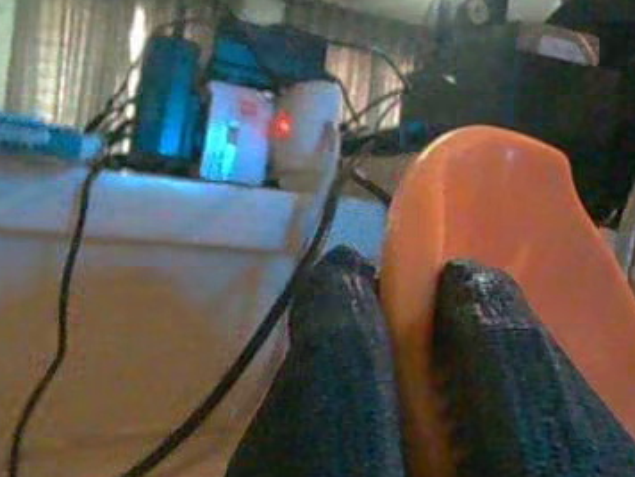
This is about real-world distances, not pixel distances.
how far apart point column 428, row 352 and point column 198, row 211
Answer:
34.5cm
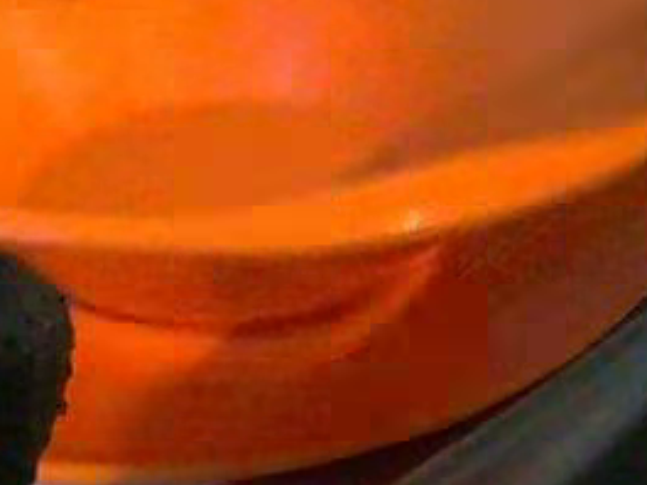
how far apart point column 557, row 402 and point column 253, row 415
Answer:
5.8cm
